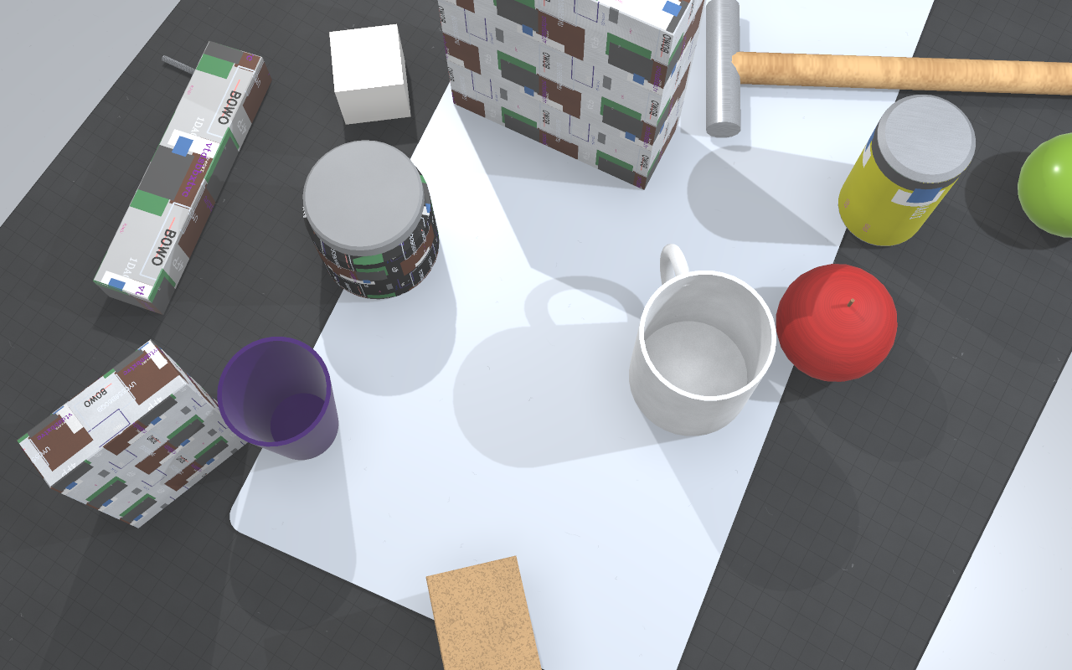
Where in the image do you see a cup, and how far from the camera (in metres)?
[280,398], 0.865 metres

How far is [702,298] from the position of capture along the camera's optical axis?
0.838 metres

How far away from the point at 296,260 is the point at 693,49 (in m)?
0.336

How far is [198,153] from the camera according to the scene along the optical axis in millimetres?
899

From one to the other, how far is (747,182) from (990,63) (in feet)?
0.693

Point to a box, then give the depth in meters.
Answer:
(184, 178), 0.892 meters

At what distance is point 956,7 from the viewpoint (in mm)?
973

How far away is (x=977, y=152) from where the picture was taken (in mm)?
934

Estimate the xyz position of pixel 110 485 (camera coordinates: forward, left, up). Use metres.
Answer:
(0.755, 0.270, -0.095)

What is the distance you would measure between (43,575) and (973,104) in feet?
2.583

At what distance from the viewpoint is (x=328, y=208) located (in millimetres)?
815

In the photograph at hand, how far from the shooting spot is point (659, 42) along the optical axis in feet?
2.381

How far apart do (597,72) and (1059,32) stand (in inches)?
16.77

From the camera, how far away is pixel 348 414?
87.2cm

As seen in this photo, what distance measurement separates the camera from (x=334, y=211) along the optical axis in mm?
814

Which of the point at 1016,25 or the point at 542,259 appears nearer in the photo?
the point at 542,259

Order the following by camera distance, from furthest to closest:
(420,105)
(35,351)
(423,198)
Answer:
(420,105)
(35,351)
(423,198)

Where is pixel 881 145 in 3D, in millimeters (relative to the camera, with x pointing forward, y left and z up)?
(802, -233, 128)
